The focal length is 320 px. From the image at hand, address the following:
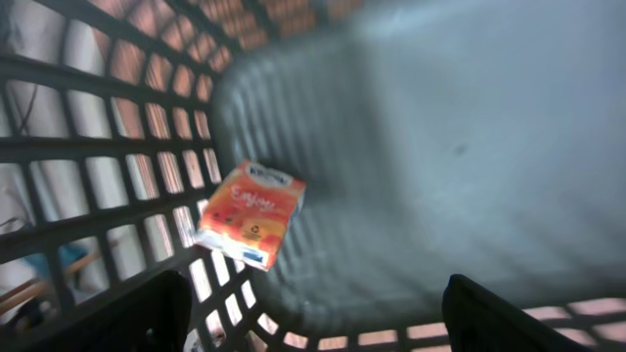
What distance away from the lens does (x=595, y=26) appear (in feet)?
0.685

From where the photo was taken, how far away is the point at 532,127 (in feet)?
0.724

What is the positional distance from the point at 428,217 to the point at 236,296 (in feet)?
0.510

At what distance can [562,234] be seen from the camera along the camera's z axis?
0.223m

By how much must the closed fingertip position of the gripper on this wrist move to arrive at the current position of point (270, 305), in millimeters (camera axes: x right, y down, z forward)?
(-36, 74, 170)

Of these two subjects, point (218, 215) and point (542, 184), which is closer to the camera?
point (218, 215)

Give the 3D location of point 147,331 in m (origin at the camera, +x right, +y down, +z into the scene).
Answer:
(-0.041, 0.038, 0.077)

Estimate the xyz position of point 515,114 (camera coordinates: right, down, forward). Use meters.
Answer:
(0.142, -0.044, 0.222)

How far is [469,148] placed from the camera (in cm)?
22.9

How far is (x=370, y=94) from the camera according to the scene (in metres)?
0.238

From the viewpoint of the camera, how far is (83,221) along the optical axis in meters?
0.140

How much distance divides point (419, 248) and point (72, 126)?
229mm

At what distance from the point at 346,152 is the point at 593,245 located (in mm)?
185

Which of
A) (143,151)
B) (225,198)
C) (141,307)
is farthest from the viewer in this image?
(225,198)

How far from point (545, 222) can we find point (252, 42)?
0.816 ft

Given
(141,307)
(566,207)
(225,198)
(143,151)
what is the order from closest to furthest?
(141,307)
(143,151)
(225,198)
(566,207)

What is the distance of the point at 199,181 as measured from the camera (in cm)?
21.8

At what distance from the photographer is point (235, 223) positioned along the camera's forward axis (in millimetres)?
187

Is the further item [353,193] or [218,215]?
[353,193]

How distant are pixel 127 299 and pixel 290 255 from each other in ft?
0.640

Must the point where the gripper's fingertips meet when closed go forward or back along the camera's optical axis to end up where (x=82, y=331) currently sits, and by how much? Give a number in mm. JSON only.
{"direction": "back", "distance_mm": 36}

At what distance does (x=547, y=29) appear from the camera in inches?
8.41

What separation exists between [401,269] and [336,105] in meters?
0.137

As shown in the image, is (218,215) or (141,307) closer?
(141,307)

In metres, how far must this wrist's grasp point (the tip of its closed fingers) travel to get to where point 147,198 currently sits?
0.122

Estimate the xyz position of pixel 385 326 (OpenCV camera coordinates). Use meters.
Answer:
(0.057, 0.120, 0.253)

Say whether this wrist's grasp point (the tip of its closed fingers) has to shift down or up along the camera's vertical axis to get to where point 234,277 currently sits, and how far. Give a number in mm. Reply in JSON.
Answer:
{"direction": "down", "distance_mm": 41}
